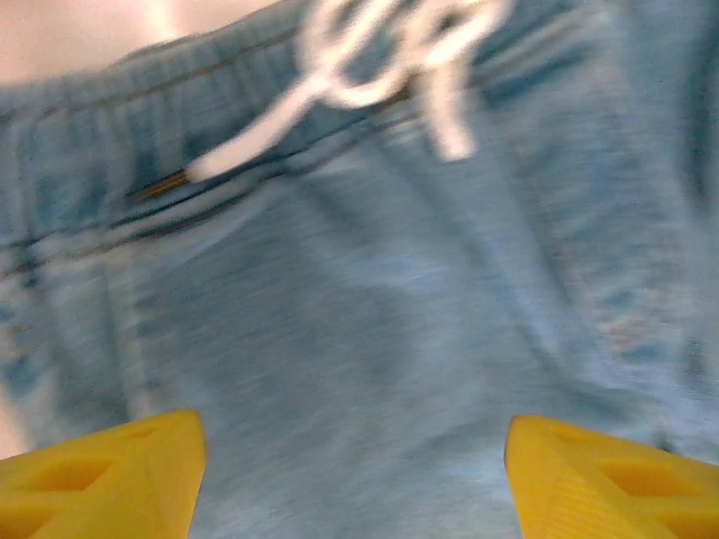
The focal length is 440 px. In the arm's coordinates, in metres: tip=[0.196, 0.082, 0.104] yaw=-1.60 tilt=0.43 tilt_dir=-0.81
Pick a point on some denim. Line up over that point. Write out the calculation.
Denim: at (357, 300)
Going straight down, the gripper lands at: (286, 324)
Error right in the image ~ 0.031 m
Error up in the image ~ 0.009 m
Image right, in the arm's axes = (cos(yaw), sin(yaw)) = (cos(-1.60), sin(-1.60)) = (-0.029, -1.000)
Image up, in the arm's axes = (-sin(yaw), cos(yaw)) = (1.000, -0.029)
Move = error right * image right + error up * image up = 0.031 * (-0.029, -1.000) + 0.009 * (1.000, -0.029) = (0.008, -0.031) m
New position = tip + move = (0.196, 0.082) + (0.008, -0.031) = (0.204, 0.051) m
Distance to move = sqrt(0.008**2 + (-0.031)**2) = 0.032 m
Lined up before the move (within 0.02 m)? 0.032 >= 0.02, so no
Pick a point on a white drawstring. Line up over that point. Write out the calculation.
White drawstring: at (440, 61)
Going straight down, the gripper lands at: (286, 324)
Error right in the image ~ 0.063 m
Error up in the image ~ 0.106 m
Image right, in the arm's axes = (cos(yaw), sin(yaw)) = (cos(-1.60), sin(-1.60)) = (-0.029, -1.000)
Image up, in the arm's axes = (-sin(yaw), cos(yaw)) = (1.000, -0.029)
Move = error right * image right + error up * image up = 0.063 * (-0.029, -1.000) + 0.106 * (1.000, -0.029) = (0.104, -0.066) m
New position = tip + move = (0.196, 0.082) + (0.104, -0.066) = (0.300, 0.016) m
Distance to move = sqrt(0.104**2 + (-0.066)**2) = 0.123 m
Lined up before the move (within 0.02 m)? 0.123 >= 0.02, so no
